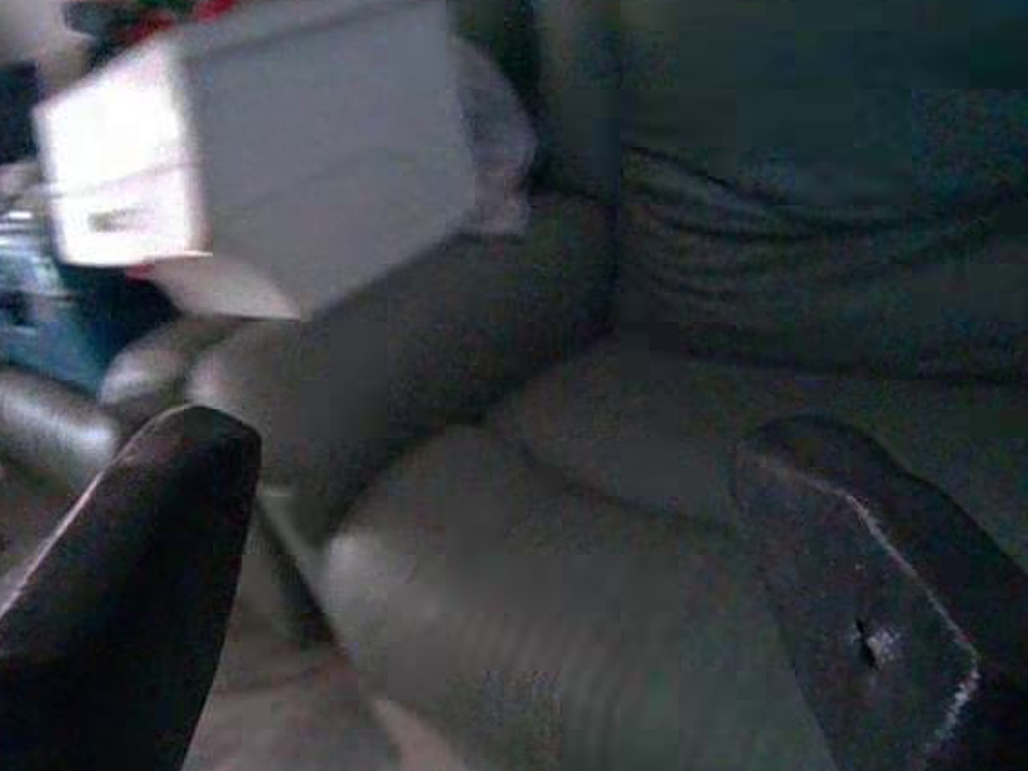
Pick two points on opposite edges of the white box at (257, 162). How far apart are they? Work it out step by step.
Actual size ≈ 49.1 cm
Edge pixels: (54, 201), (463, 123)
Size in pixels = √((463 - 54)² + (201 - 123)²) = 416 px
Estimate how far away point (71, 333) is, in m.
1.021
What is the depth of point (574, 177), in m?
0.973
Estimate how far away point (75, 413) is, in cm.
117.3
